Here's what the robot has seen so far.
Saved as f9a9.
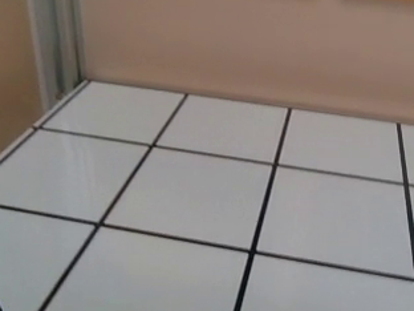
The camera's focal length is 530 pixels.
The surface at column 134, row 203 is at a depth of 14.3 in.
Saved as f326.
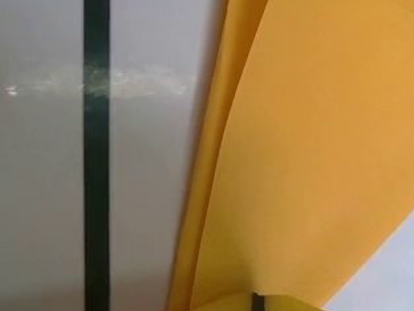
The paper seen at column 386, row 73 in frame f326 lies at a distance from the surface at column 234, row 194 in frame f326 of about 1.6 in.
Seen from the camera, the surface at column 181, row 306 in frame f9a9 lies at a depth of 11.4 in.
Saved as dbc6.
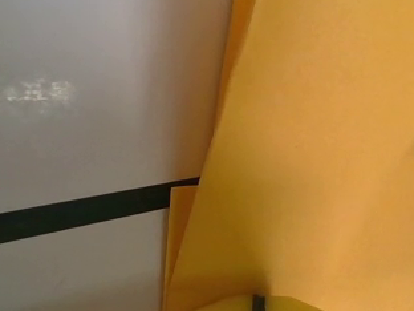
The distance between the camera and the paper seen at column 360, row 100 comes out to 4.0 in.
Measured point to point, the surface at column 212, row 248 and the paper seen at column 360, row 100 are 1.6 in apart.
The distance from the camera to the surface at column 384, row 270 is 4.7 in.
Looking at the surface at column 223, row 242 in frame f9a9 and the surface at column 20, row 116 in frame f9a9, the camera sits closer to the surface at column 223, row 242 in frame f9a9.
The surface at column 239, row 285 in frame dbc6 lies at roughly 3.7 in from the camera.
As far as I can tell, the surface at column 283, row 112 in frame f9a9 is 18.8 in from the camera.
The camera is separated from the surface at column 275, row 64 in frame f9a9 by 20.0 in.
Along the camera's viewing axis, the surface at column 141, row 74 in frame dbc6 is 3.1 in out.
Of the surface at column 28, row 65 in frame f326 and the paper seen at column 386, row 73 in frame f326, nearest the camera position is the surface at column 28, row 65 in frame f326.
